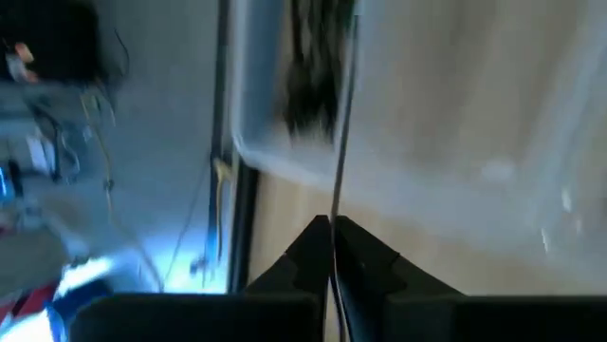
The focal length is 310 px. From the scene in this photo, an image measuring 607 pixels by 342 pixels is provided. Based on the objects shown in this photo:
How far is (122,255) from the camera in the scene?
2.38 meters

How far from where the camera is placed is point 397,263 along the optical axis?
6.9 centimetres

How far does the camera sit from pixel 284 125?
31.8 cm

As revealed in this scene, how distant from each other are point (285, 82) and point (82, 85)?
2.19m

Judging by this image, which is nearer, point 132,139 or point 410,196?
point 410,196

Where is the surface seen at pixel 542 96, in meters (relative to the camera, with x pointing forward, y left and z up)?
(0.195, -0.152, 0.050)

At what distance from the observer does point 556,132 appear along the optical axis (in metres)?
0.20

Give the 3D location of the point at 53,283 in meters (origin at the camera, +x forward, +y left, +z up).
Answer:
(2.734, 2.272, -0.987)

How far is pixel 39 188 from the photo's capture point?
2950mm

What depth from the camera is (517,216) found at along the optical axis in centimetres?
22.0

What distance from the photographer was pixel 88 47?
1864mm

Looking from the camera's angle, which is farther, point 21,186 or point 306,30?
point 21,186

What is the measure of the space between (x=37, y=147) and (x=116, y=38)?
1529mm

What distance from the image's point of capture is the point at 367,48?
0.827 feet

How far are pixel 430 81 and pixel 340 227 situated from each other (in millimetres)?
185

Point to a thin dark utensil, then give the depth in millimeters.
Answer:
(344, 134), 283 millimeters

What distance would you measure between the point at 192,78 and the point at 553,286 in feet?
5.30

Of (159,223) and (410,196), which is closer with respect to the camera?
(410,196)
